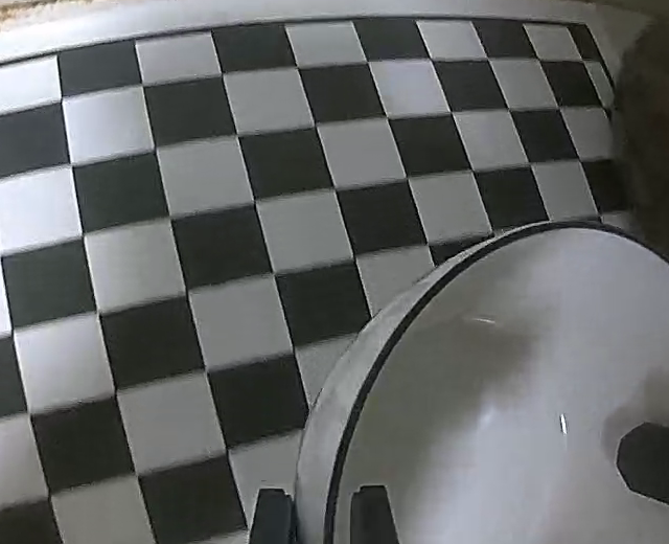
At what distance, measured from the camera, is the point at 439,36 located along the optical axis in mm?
377

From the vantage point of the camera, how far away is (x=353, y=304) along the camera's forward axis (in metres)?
0.31

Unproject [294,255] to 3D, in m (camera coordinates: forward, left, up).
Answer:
(0.309, 0.019, 0.008)

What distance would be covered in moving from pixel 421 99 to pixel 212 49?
0.397 ft

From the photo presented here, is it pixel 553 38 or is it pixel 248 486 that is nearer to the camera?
pixel 248 486

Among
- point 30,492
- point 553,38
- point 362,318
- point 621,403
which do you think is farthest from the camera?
point 553,38

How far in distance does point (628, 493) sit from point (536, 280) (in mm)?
73

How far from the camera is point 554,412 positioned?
173 mm

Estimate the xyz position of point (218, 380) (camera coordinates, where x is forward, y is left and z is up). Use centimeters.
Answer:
(28.3, 5.2, -4.9)

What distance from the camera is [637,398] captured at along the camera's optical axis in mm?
167

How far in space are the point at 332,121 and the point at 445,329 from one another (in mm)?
195

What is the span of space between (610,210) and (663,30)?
0.411 ft

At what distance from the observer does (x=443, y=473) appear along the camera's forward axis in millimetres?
172

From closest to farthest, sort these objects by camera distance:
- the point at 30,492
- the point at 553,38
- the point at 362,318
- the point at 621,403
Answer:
the point at 621,403 → the point at 30,492 → the point at 362,318 → the point at 553,38

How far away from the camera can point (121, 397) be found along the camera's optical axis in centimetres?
26.7

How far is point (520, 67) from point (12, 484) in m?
0.38

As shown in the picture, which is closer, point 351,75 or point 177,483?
point 177,483

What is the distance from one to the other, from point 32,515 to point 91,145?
17.4cm

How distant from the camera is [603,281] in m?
0.16

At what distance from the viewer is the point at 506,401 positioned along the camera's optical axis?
0.17m

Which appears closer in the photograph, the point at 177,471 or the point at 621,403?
the point at 621,403

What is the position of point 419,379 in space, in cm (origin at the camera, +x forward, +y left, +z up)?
(16.6, -2.3, -2.8)

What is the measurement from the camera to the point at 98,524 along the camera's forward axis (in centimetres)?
24.9
